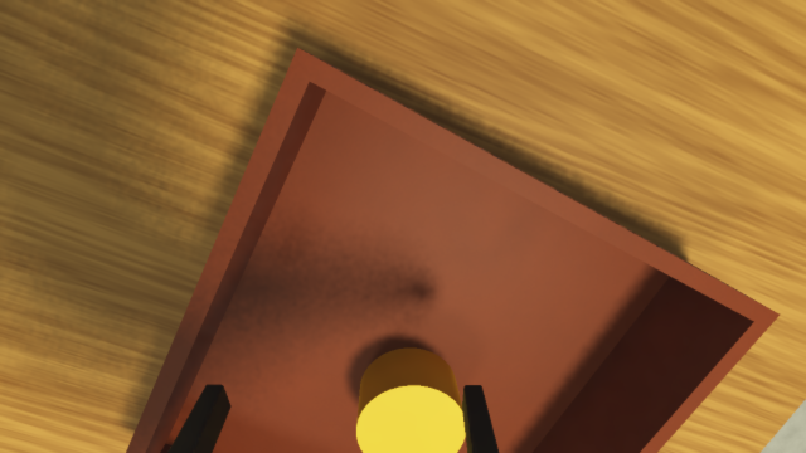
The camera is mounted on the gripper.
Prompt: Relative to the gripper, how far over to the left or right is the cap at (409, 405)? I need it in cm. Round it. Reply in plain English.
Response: The side offset from the fingertips to the cap at (409, 405) works out to 2cm to the right.

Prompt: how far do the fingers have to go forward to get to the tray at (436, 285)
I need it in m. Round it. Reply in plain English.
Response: To be level with the tray at (436, 285), the gripper must still advance 0.05m.

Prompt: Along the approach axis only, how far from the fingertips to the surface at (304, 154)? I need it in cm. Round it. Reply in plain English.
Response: The approach-axis offset between the TCP and the surface at (304, 154) is 6cm.

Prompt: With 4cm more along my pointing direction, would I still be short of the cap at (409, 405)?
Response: No.

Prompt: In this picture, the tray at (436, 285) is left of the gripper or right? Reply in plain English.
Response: Relative to the gripper, the tray at (436, 285) is on the right.

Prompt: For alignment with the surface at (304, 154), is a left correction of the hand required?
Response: Yes.

